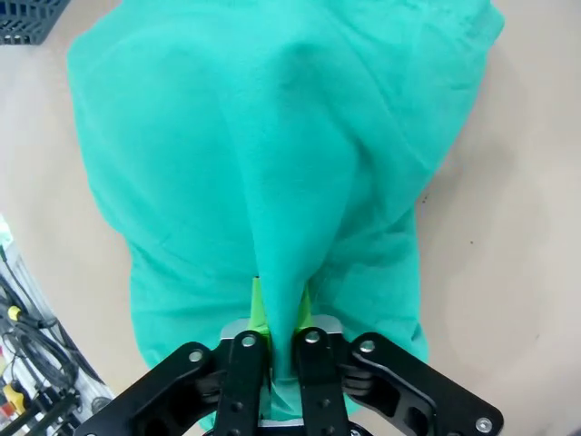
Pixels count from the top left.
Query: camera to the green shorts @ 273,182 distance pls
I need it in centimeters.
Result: 11.0
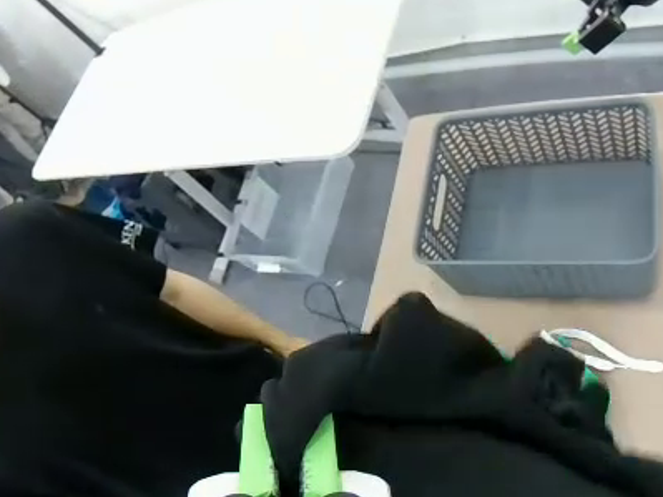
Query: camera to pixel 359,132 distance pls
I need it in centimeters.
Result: 108.1
